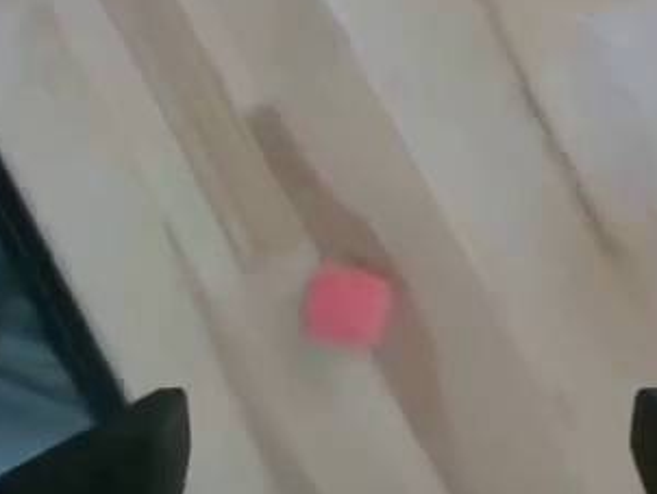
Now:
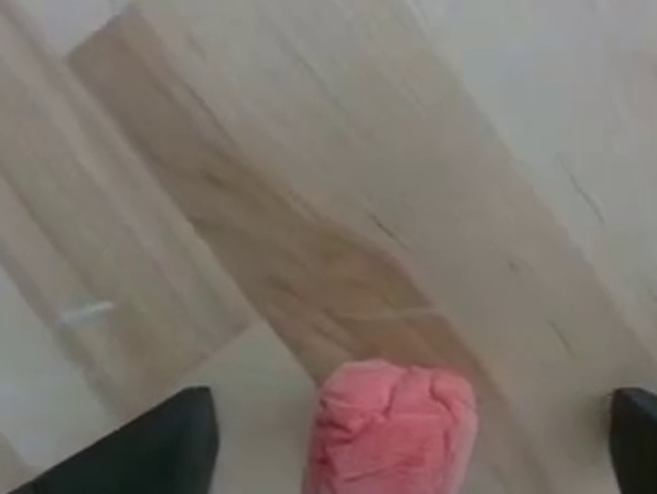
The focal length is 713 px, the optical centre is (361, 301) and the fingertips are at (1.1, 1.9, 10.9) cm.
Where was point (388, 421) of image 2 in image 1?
[350, 294]
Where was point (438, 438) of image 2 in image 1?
[370, 304]
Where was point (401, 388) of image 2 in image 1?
[353, 275]
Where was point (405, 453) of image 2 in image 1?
[355, 308]
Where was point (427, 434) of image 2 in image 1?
[365, 302]
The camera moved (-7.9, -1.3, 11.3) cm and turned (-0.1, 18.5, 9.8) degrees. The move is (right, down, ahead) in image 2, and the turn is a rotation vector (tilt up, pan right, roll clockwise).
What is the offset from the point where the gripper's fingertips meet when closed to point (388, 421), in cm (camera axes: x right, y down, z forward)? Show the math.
Same point in image 1: (350, 294)
Lens distortion: small
With the camera's turn undone = (350, 294) rotated by (0.1, -18.5, -9.8) degrees = (110, 315)
Shift in x = 110 - 388 = -278 px
Pixels from centre = 110 - 361 = -251 px
Depth = (focal length × move right - pixels from centre × move ahead) / shift = (713 × (-7.9) - (-251) × 11.3) / (-278) = (-5632.7 - (-2836.3)) / (-278) = -2796.4 / (-278) = 10.1 cm
Right of the camera = (x - centre x) × depth / focal length = (388 - 361) × 10.1 / 713 = 0.4 cm
Down from the camera = (y - centre y) × depth / focal length = (421 - 301) × 10.1 / 713 = 1.7 cm
Offset = (right, down, depth) - fingertips = (0.4, 1.7, 10.1) - (1.1, 1.9, 10.9) = (-0.7, -0.2, -0.8) cm
Between the fingers? yes
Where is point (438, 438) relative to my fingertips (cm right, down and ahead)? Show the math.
Same point in image 1: (370, 304)
Lens distortion: small
With the camera's turn undone = (370, 304) rotated by (0.1, -18.5, -9.8) degrees = (134, 322)
Shift in x = 134 - 438 = -304 px
Pixels from centre = 134 - 361 = -227 px
Depth = (focal length × move right - pixels from centre × move ahead) / shift = (713 × (-7.9) - (-227) × 11.3) / (-304) = (-5632.7 - (-2565.1)) / (-304) = -3067.6 / (-304) = 10.1 cm
Right of the camera = (x - centre x) × depth / focal length = (438 - 361) × 10.1 / 713 = 1.1 cm
Down from the camera = (y - centre y) × depth / focal length = (438 - 301) × 10.1 / 713 = 1.9 cm
Offset = (right, down, depth) - fingertips = (1.1, 1.9, 10.1) - (1.1, 1.9, 10.9) = (0.0, 0.0, -0.8) cm
Between the fingers? yes
